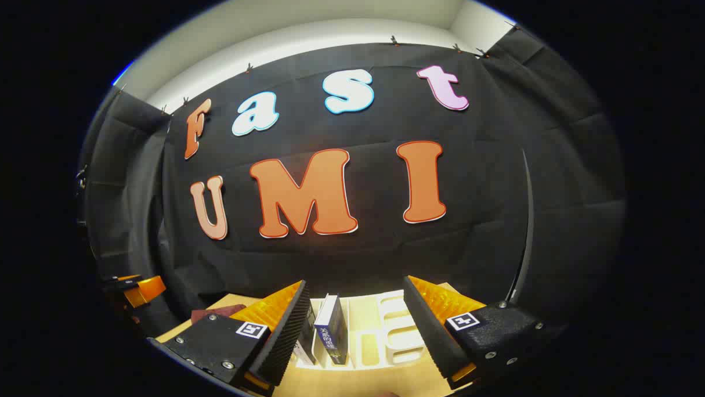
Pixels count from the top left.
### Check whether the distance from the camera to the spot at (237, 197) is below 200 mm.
No.

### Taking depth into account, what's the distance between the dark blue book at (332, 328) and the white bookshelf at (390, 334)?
~146 mm.

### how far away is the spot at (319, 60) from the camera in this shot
~530 mm.

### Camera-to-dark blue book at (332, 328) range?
~286 mm.

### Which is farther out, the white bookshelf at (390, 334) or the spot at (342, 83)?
The spot at (342, 83).

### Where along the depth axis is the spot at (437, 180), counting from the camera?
~585 mm.

